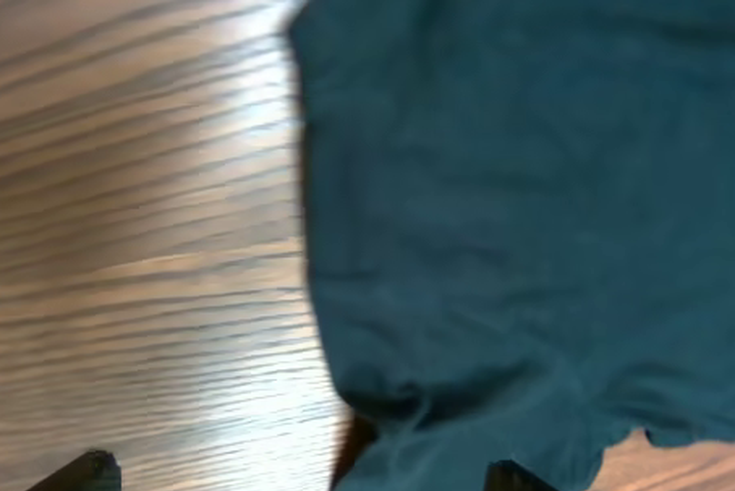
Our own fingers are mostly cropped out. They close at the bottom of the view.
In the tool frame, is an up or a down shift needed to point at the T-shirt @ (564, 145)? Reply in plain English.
In gripper coordinates, the vertical direction toward the T-shirt @ (564, 145) is up.
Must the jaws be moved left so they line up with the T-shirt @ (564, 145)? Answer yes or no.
no
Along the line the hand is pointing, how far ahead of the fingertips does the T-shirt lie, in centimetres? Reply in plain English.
The approach-axis offset between the TCP and the T-shirt is 13.6 cm.
